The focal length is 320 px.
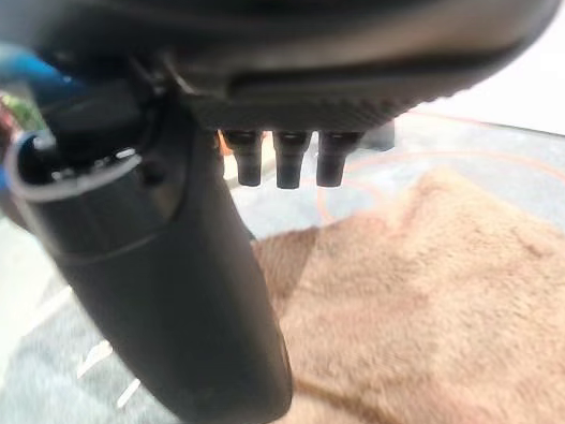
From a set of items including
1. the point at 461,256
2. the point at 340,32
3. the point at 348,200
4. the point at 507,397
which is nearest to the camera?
the point at 340,32

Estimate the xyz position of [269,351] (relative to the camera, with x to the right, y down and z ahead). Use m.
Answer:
(-0.004, 0.036, 0.085)

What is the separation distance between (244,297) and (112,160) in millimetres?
40

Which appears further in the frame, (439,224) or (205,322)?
(439,224)

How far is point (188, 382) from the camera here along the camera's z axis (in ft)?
0.238

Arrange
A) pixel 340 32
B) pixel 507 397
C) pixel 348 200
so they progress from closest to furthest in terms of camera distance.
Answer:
pixel 340 32 → pixel 507 397 → pixel 348 200

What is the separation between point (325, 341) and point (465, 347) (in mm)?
59

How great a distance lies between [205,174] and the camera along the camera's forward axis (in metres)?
0.060

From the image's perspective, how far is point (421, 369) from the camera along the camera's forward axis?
13.8cm

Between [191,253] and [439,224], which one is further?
[439,224]

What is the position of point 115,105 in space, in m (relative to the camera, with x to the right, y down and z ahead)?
(-0.026, -0.016, 0.049)

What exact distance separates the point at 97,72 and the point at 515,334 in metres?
0.173

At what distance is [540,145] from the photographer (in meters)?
0.275

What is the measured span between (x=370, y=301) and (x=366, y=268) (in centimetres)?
1.9

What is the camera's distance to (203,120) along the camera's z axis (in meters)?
0.061

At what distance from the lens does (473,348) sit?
0.141 metres

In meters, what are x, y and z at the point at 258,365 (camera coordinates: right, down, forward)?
(-0.006, 0.039, 0.082)

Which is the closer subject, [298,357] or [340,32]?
[340,32]

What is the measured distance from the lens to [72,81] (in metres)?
0.047

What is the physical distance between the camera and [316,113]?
0.214 ft

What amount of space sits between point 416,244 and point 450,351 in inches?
2.25

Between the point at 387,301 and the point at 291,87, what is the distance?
5.32 inches

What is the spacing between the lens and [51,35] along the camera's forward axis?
1.75 inches
